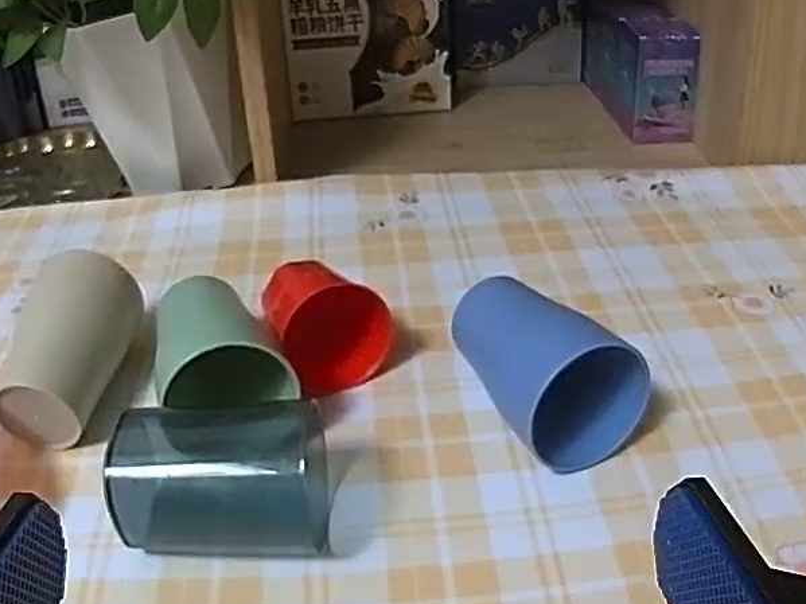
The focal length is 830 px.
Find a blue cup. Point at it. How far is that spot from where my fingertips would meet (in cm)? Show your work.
Where the fingertips would meet: at (358, 518), depth ≈ 12.9 cm
Blue cup: at (552, 374), depth ≈ 37.2 cm
Ahead = object depth - fingertip depth = 37.2 - 12.9 = 24.3 cm
Right of the fingertips ≈ 9.1 cm
Down from the fingertips ≈ 0.3 cm
Straight-line distance = √(ahead² + right² + down²) = √(24.3² + 9.1² + 0.3²) = 25.9 cm
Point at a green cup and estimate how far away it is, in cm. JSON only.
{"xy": [220, 347], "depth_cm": 39.5}
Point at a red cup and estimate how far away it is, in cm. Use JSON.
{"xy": [330, 323], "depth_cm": 47.6}
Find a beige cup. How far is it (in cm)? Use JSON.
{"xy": [71, 347], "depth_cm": 43.7}
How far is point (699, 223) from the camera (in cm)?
60.6
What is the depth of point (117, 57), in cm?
63.5
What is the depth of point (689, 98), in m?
0.76
